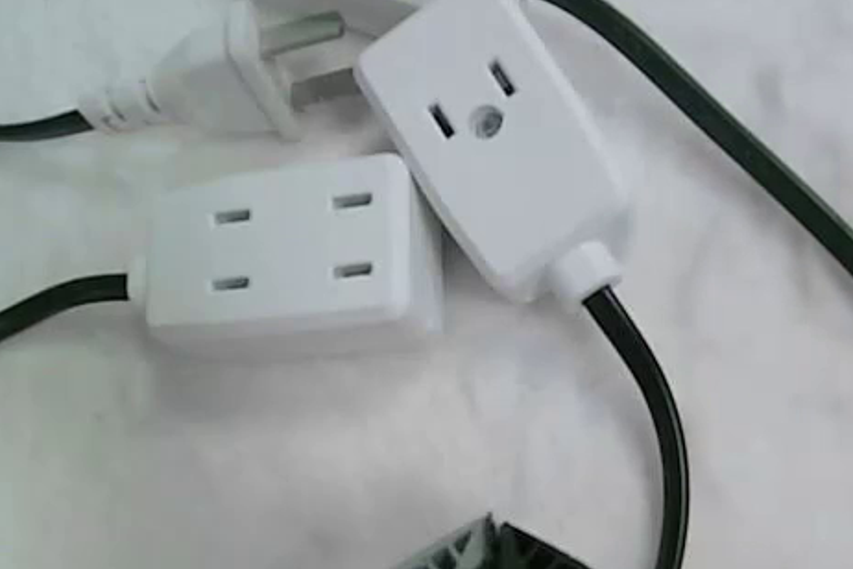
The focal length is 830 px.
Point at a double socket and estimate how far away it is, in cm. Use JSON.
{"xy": [296, 255], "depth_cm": 13.7}
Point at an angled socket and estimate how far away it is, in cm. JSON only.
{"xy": [492, 126], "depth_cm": 13.7}
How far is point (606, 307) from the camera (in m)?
0.14
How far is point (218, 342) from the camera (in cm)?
14.4
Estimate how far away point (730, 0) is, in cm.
15.5
